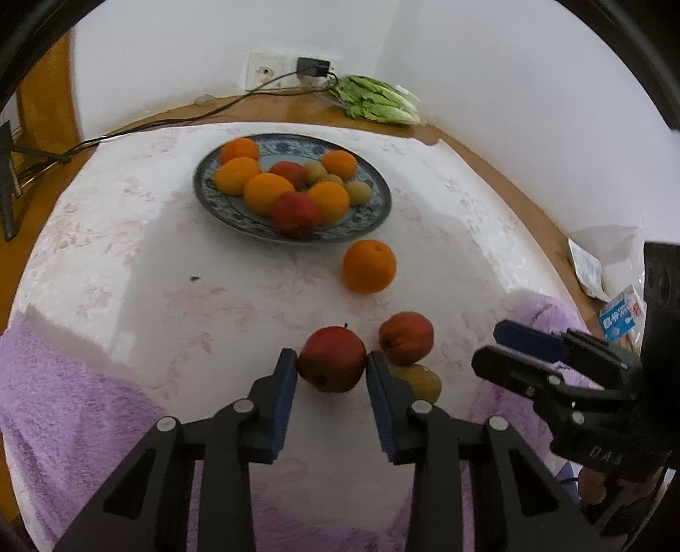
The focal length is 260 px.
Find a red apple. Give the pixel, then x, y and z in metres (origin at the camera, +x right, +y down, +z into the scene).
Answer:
(332, 359), at (0.001, 0.030, 0.110)

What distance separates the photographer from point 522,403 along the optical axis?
0.13 m

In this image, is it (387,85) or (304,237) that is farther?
(387,85)

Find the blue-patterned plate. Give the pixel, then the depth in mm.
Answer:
[373, 212], 213 mm

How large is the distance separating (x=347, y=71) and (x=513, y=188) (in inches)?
20.41

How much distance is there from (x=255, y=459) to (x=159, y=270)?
139mm

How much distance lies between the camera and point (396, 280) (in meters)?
0.19

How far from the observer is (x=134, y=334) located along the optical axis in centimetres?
12.0

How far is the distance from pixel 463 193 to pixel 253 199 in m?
0.29

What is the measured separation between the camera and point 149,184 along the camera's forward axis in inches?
7.50

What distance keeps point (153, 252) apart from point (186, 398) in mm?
106

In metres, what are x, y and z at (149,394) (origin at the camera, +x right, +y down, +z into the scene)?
(-0.095, 0.055, 0.106)

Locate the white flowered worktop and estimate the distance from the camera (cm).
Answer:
(127,237), 15.3 cm

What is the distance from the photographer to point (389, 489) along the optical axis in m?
0.11

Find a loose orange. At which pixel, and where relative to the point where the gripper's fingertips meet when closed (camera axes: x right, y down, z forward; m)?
(369, 265), offset (0.025, -0.050, 0.026)

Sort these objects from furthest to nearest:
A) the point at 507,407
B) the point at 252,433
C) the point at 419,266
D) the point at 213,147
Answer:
the point at 213,147 > the point at 419,266 > the point at 507,407 > the point at 252,433

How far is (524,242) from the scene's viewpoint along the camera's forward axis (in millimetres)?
294

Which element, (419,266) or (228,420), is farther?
(419,266)

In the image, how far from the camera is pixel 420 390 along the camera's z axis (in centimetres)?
12.4

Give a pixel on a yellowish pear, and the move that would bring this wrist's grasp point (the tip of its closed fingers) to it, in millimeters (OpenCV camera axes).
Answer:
(421, 380), offset (49, 13, -4)

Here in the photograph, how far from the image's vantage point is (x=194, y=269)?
155mm

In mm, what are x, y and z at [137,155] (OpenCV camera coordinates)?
(-228, -161, 216)
